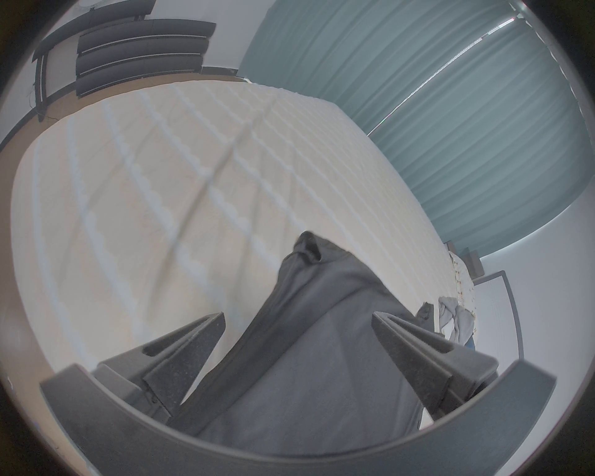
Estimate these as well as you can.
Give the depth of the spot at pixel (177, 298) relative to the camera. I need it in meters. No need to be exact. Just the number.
0.12
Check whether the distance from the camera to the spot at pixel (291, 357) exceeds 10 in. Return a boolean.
false
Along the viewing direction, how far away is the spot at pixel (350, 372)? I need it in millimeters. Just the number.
176
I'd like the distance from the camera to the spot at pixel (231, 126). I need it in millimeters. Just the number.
254
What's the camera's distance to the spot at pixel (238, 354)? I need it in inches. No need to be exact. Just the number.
5
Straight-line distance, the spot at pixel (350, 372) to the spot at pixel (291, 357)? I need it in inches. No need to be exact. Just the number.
4
